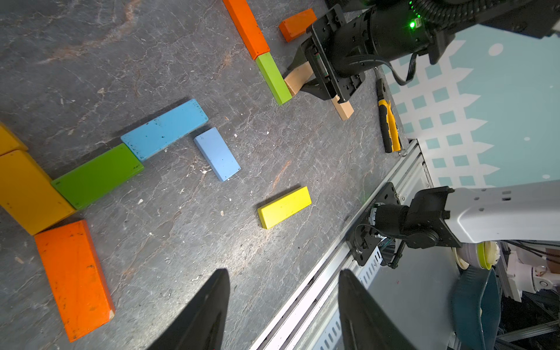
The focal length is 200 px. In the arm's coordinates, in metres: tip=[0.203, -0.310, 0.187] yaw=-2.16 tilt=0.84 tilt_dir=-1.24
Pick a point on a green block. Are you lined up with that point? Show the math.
Green block: at (96, 178)
Spot straight below the gripper: (203, 235)
Error right in the image ~ -0.100 m
Error up in the image ~ 0.057 m
Image right, in the arm's axes = (cos(yaw), sin(yaw)) = (cos(-2.16), sin(-2.16)) = (-0.556, -0.831)
Image up, in the arm's axes = (-sin(yaw), cos(yaw)) = (0.831, -0.556)
Move = error right * image right + error up * image up = -0.100 * (-0.556, -0.831) + 0.057 * (0.831, -0.556) = (0.103, 0.051) m
Target = tip + move = (0.203, -0.310) + (0.103, 0.051) = (0.306, -0.259) m
Distance to move = sqrt(0.103**2 + 0.051**2) = 0.115 m
Lined up (within 0.02 m)? 0.115 >= 0.02, so no
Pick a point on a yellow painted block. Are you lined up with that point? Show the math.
Yellow painted block: at (290, 203)
Spot straight below the gripper: (203, 235)
Error right in the image ~ 0.119 m
Error up in the image ~ 0.036 m
Image right, in the arm's axes = (cos(yaw), sin(yaw)) = (cos(-2.16), sin(-2.16)) = (-0.556, -0.831)
Image up, in the arm's axes = (-sin(yaw), cos(yaw)) = (0.831, -0.556)
Move = error right * image right + error up * image up = 0.119 * (-0.556, -0.831) + 0.036 * (0.831, -0.556) = (-0.036, -0.119) m
Target = tip + move = (0.203, -0.310) + (-0.036, -0.119) = (0.167, -0.429) m
Distance to move = sqrt((-0.036)**2 + (-0.119)**2) = 0.124 m
Lined up (within 0.02 m)? 0.124 >= 0.02, so no
